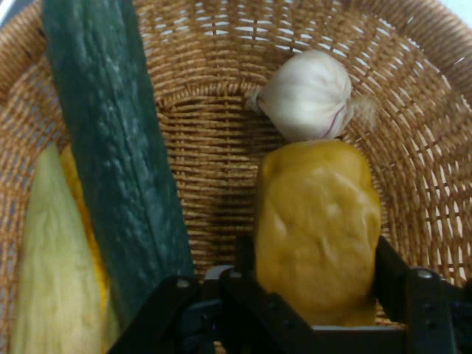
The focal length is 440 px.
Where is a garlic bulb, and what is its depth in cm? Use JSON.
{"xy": [307, 94], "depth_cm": 21.5}
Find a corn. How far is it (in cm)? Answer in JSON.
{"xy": [51, 257], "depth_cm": 20.0}
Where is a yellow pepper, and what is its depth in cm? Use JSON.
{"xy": [317, 228], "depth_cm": 15.5}
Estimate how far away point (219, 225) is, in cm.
24.6
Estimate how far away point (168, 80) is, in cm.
25.3
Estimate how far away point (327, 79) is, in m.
0.217
